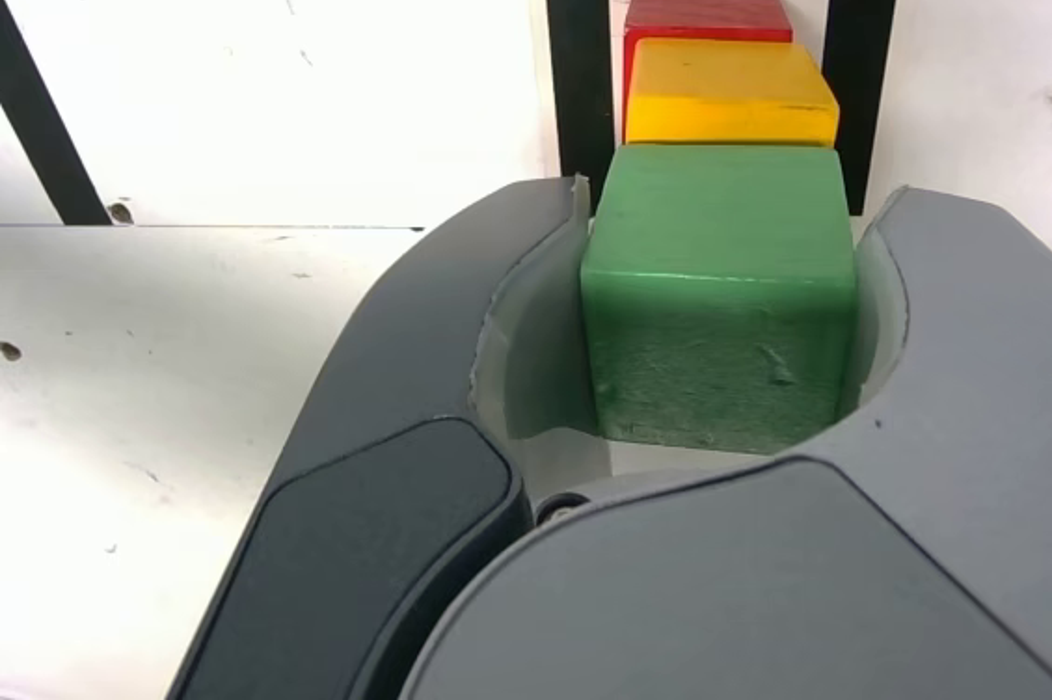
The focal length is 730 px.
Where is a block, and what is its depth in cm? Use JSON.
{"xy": [734, 94], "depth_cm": 13.9}
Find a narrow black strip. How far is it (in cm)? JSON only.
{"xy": [26, 103], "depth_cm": 24.3}
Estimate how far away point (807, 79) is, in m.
0.15
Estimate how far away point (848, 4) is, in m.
0.20
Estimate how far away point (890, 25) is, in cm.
20.4
